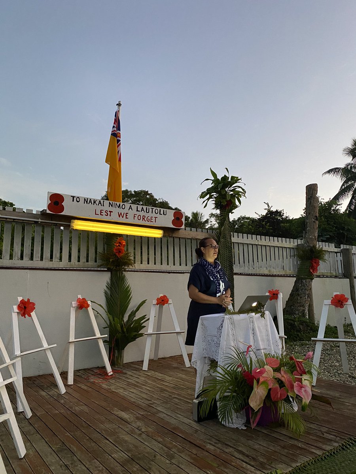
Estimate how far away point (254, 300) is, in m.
2.874
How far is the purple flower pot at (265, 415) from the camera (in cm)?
244.1
